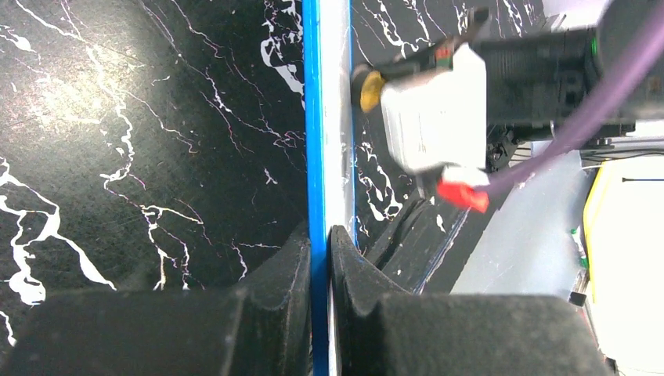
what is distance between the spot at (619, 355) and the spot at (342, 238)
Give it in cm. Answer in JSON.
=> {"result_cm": 109.3}
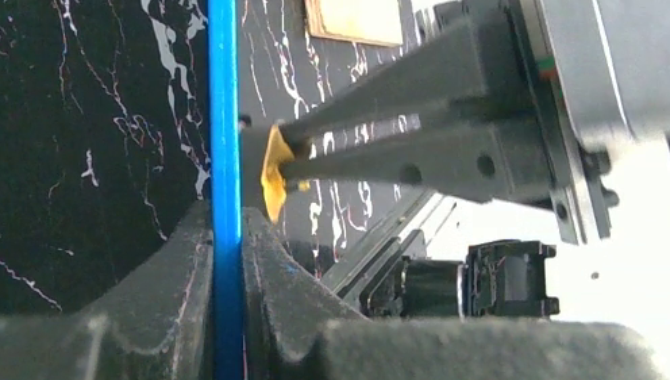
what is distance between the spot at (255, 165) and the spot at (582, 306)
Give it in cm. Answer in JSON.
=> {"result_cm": 72.7}
